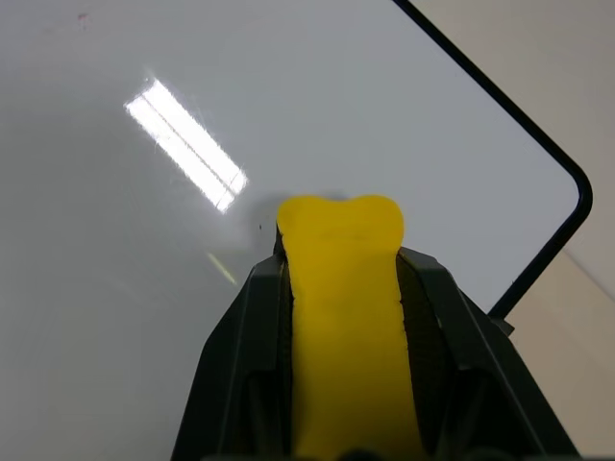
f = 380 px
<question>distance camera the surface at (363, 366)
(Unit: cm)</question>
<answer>7.8 centimetres</answer>
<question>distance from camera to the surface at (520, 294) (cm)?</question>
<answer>12.4 centimetres</answer>
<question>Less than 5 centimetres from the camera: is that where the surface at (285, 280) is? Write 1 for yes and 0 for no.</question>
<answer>0</answer>
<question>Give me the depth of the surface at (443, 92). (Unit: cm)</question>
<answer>13.4 centimetres</answer>
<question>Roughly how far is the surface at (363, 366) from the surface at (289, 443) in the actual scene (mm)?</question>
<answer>21 millimetres</answer>
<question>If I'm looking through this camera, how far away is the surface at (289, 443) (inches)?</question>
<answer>2.7 inches</answer>
